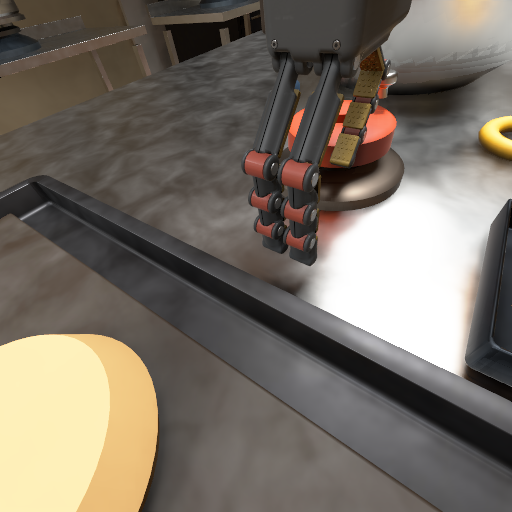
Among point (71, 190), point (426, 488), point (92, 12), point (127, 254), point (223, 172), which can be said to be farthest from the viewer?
point (92, 12)

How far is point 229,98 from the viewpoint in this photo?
55.8 cm

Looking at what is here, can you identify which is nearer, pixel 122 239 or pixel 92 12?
pixel 122 239

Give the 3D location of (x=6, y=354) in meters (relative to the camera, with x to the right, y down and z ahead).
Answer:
(-0.110, 0.043, 0.118)

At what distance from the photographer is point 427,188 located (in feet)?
0.945

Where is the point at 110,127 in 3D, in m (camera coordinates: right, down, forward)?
(-0.283, -0.250, 0.522)

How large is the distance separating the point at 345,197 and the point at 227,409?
0.720 ft

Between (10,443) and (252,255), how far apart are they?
7.45 inches

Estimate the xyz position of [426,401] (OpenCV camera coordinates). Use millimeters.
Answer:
(87, 74, 137)

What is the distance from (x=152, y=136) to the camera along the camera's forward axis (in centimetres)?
46.8

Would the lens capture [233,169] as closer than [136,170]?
Yes

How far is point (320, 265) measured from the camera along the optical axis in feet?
0.767

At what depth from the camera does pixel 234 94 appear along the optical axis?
571mm

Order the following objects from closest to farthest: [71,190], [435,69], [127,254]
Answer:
[127,254], [71,190], [435,69]

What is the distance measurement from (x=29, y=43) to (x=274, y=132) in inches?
94.41

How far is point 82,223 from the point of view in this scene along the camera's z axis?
0.310m

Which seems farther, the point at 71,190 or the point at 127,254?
the point at 71,190

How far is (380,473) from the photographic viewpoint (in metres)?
0.108

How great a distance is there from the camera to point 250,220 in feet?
0.936

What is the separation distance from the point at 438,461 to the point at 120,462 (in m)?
0.150

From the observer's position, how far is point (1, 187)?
402 mm

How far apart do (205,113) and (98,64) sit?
8.889 ft

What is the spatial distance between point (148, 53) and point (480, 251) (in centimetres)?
512.4
